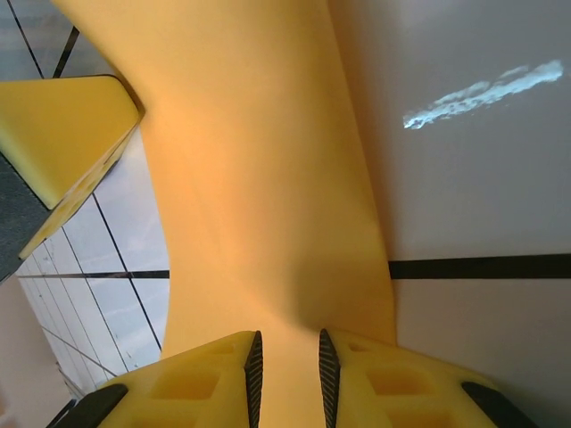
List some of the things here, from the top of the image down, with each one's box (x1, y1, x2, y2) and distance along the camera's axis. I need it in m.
- orange sheet: [55, 0, 394, 428]; 0.087 m
- yellow and gray block: [0, 76, 139, 283]; 0.096 m

